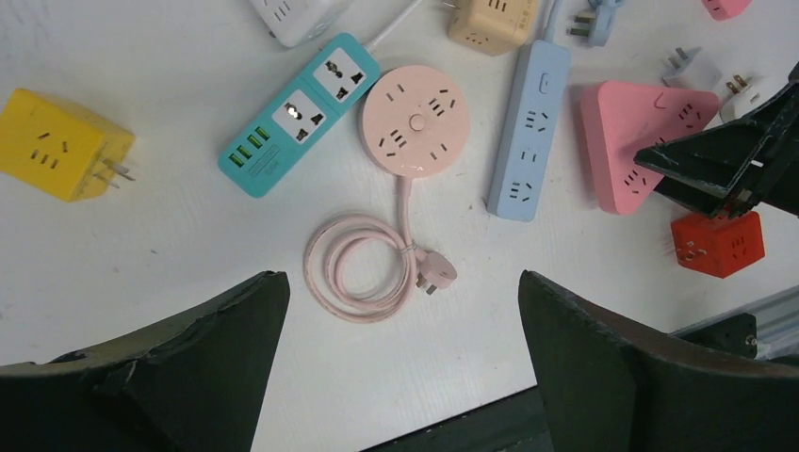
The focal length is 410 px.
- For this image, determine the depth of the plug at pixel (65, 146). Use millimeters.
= 287
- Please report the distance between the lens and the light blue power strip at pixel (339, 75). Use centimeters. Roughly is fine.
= 35
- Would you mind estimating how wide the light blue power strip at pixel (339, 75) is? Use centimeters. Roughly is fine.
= 5
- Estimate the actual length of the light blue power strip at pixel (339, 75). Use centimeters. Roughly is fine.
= 16
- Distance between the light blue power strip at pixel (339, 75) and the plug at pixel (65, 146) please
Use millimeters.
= 208
